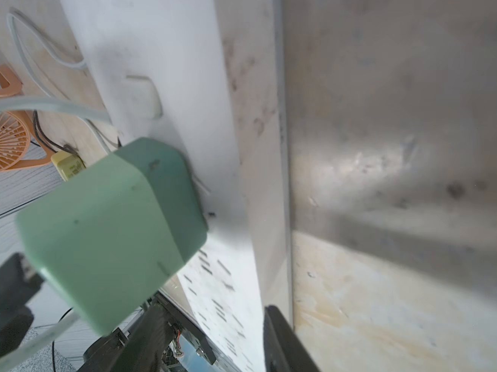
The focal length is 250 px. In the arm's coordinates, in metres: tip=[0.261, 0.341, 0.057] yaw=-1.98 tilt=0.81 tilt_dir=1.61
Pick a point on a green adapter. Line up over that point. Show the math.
Green adapter: pixel (111, 233)
Going straight down, the gripper lands at: (234, 281)
Offset right in the image ≈ -0.022 m
Offset up in the image ≈ 0.043 m
Image right, in the arm's axes = (cos(yaw), sin(yaw)) = (cos(-1.98), sin(-1.98)) = (-0.398, -0.917)
Image up, in the arm's axes = (-sin(yaw), cos(yaw)) = (0.917, -0.398)
Move = offset right * image right + offset up * image up = -0.022 * (-0.398, -0.917) + 0.043 * (0.917, -0.398) = (0.048, 0.003) m
New position = tip + move = (0.261, 0.341) + (0.048, 0.003) = (0.309, 0.344) m
Distance to move = sqrt(0.048^2 + 0.003^2) = 0.048 m
Lined up to begin with (within 0.02 m)? 0.048 >= 0.02, so no
